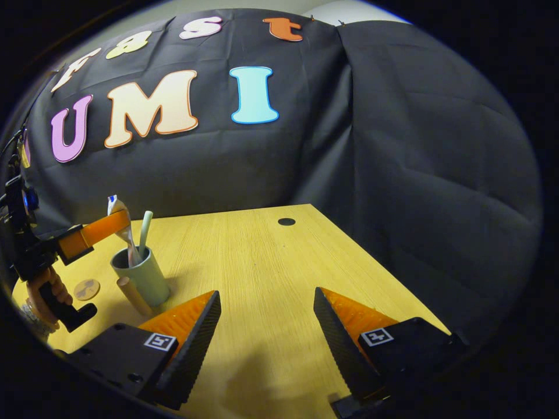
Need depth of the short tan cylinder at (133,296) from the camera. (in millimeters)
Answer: 179 millimeters.
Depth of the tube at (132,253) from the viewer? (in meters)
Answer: 0.217 meters.
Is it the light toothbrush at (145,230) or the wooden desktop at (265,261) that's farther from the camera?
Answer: The wooden desktop.
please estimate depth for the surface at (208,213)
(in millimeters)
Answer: 664 millimeters.
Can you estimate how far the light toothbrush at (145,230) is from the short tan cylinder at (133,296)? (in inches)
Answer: 5.2 inches.
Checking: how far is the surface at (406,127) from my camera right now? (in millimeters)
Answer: 454 millimeters.
